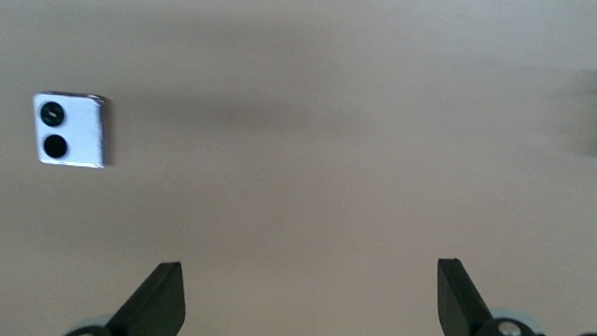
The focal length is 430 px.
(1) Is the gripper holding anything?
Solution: No, the gripper's fingers are apart with nothing between them.
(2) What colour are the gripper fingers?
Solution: The gripper fingers are black.
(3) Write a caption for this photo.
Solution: A small pale block with two dark round spots sits on a plain beige surface in front of a robot gripper.
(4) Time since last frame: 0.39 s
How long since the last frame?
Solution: 0.39 s
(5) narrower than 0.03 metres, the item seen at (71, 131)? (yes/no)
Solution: No.
